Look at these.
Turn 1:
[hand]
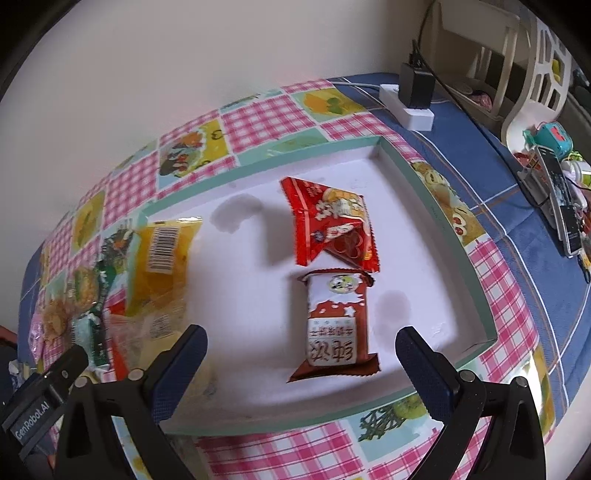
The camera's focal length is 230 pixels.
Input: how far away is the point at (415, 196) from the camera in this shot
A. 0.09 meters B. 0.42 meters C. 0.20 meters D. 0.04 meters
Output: C. 0.20 meters
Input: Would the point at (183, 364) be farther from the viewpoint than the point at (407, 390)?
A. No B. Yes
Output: A. No
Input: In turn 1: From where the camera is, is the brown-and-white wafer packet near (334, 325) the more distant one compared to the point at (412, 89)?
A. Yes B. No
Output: B. No
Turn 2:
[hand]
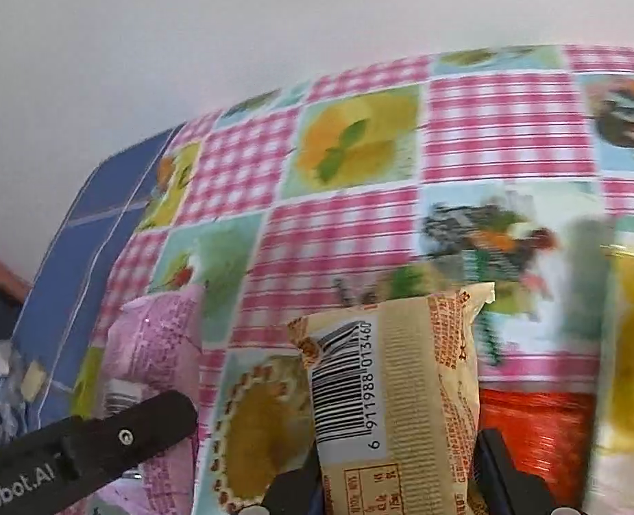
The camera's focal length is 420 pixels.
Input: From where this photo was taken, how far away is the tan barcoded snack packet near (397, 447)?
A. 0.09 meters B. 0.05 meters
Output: A. 0.09 meters
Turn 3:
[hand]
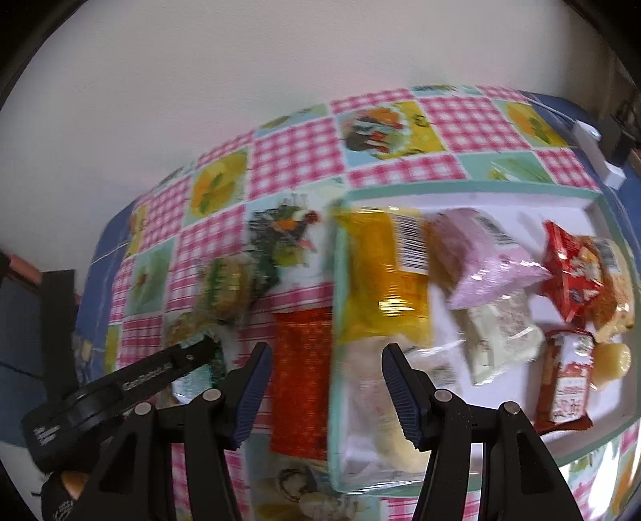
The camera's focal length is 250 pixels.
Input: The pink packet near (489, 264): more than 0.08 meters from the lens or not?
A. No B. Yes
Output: B. Yes
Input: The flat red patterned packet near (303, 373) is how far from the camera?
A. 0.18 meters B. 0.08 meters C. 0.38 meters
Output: A. 0.18 meters
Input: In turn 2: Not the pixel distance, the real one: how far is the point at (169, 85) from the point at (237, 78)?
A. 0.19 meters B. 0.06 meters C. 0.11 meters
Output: C. 0.11 meters
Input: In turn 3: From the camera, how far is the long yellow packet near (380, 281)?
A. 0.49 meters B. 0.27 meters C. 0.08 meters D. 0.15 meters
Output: D. 0.15 meters
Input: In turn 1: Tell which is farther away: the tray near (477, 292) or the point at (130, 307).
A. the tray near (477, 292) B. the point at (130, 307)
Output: B. the point at (130, 307)
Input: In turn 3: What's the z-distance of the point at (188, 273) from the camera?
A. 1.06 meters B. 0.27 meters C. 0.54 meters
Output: B. 0.27 meters
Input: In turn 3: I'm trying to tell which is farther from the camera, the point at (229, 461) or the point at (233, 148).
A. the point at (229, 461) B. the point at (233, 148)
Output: B. the point at (233, 148)
